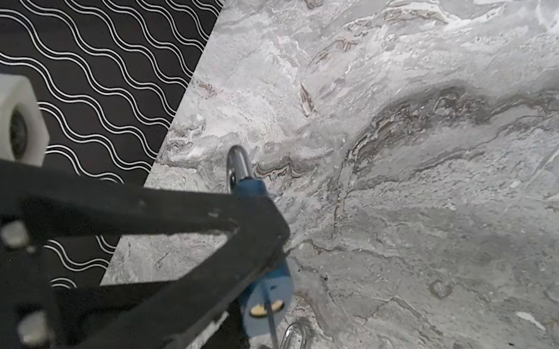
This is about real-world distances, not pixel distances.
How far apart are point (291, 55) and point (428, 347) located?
1.165ft

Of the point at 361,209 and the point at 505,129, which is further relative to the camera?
the point at 361,209

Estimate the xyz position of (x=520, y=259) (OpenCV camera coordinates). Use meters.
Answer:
(0.140, 0.047, 0.213)

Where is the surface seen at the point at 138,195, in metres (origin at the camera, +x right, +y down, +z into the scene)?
(-0.036, 0.005, 0.099)

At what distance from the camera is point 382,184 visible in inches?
11.81

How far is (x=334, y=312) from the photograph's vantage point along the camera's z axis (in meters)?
0.276

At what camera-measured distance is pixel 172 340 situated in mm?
76

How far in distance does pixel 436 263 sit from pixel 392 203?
0.058 meters

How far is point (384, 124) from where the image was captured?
329 millimetres

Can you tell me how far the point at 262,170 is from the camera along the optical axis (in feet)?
1.352

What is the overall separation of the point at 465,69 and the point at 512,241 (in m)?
0.139

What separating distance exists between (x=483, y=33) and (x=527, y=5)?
3.3 centimetres

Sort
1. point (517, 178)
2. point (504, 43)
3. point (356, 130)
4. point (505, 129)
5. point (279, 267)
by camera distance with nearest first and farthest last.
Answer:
point (279, 267) → point (517, 178) → point (505, 129) → point (504, 43) → point (356, 130)

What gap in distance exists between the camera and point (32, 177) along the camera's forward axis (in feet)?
0.295

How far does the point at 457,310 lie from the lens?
8.75 inches

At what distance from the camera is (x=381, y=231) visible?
0.282m

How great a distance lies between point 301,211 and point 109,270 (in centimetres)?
33.9

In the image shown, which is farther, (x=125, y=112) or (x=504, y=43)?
(x=125, y=112)

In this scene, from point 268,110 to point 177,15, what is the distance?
371 millimetres

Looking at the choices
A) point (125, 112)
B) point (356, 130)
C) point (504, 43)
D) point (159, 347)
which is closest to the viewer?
point (159, 347)

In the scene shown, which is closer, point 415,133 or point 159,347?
point 159,347

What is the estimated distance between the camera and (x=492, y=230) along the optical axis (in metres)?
0.230

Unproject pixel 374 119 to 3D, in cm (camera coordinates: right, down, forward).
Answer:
(8.4, -4.4, 33.8)
